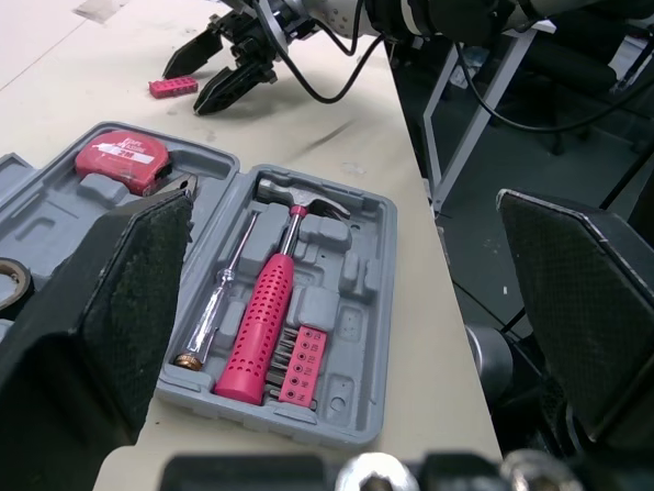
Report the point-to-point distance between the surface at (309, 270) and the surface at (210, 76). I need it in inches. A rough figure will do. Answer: 12
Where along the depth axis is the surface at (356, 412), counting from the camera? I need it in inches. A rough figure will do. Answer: 9
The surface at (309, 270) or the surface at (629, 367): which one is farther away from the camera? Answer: surface at (309, 270)
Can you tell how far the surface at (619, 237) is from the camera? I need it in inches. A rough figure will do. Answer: 3
